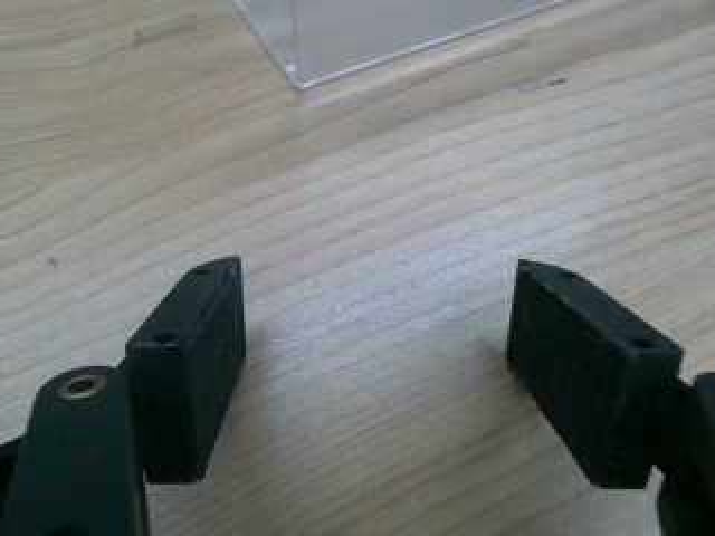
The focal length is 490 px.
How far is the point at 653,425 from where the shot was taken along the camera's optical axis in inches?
3.10

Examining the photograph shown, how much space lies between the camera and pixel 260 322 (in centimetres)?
14.8

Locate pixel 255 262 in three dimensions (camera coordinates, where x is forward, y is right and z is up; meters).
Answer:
(0.158, -0.033, 0.002)

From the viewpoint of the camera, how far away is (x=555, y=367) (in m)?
0.10

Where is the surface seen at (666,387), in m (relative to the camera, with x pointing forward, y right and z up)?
(0.077, 0.048, -0.018)

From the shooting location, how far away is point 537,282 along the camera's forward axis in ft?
0.36

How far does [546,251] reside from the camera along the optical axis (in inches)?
6.76

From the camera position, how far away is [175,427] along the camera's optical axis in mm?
72

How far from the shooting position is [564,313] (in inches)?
3.74

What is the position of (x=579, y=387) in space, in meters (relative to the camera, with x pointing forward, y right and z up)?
(0.090, 0.040, -0.022)

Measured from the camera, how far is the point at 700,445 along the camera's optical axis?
0.07m

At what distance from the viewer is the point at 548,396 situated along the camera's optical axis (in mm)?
104
